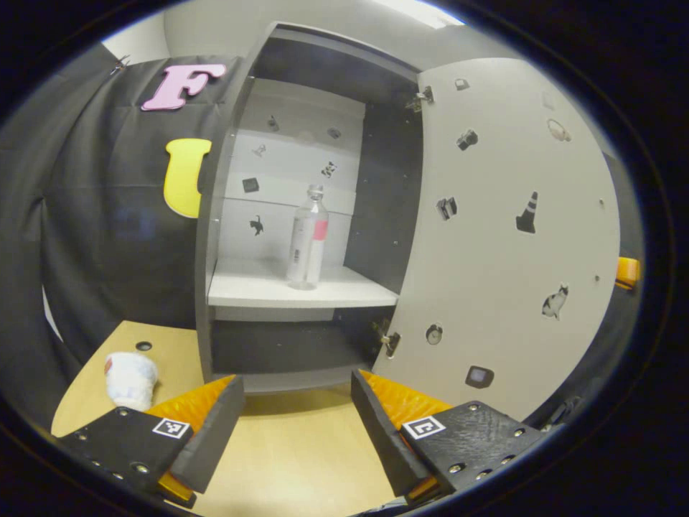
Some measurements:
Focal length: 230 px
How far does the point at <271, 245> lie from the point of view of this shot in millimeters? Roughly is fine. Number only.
586
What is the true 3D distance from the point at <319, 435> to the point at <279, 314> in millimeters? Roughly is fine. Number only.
394
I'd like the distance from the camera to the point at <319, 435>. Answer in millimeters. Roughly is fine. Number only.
353
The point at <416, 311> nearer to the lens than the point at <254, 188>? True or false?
true
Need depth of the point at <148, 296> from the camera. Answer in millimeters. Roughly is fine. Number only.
555
